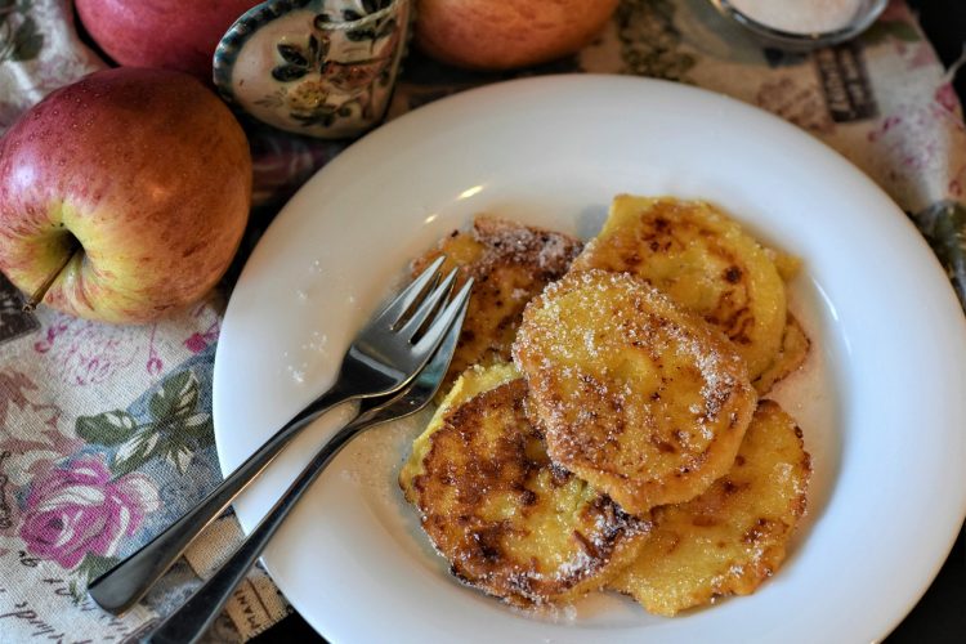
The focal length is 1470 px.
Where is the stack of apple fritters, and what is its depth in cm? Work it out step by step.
Position in the image: (616, 412)
Opposite edges: (542, 602), (697, 204)
Span in the image = √((697 - 542)² + (602 - 204)²) = 427 px
Actual span ≈ 12.8 cm
Depth = focal length × actual span / span in the image = 1470 × 12.8 / 427 = 44.1 cm
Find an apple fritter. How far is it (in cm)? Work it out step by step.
Position in the image: (513, 501)
Opposite edges: (435, 416), (593, 589)
Span in the image = √((593 - 435)² + (589 - 416)²) = 234 px
Actual span ≈ 6.9 cm
Depth = focal length × actual span / span in the image = 1470 × 6.9 / 234 = 43.3 cm
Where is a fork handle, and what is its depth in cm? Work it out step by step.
Position in the image: (196, 519)
Opposite edges: (98, 604), (343, 390)
Span in the image = √((343 - 98)² + (604 - 390)²) = 325 px
Actual span ≈ 9.5 cm
Depth = focal length × actual span / span in the image = 1470 × 9.5 / 325 = 43.0 cm
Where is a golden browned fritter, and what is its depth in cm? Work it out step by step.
Position in the image: (633, 388)
Opposite edges: (540, 295), (720, 475)
Span in the image = √((720 - 540)² + (475 - 295)²) = 255 px
Actual span ≈ 7.6 cm
Depth = focal length × actual span / span in the image = 1470 × 7.6 / 255 = 43.8 cm
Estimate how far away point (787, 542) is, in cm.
44.9
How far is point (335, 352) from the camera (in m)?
0.47
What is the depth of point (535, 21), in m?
0.51
